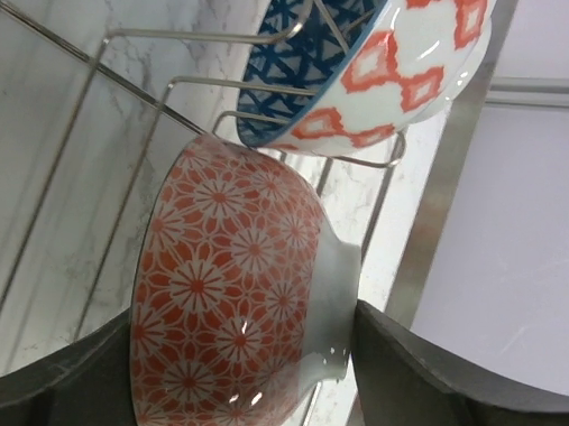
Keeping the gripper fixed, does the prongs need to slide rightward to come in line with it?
yes
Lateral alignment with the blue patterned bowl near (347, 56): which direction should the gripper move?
right
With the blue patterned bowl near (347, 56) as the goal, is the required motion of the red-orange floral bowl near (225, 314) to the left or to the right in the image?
right
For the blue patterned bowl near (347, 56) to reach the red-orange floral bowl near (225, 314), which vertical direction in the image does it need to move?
down
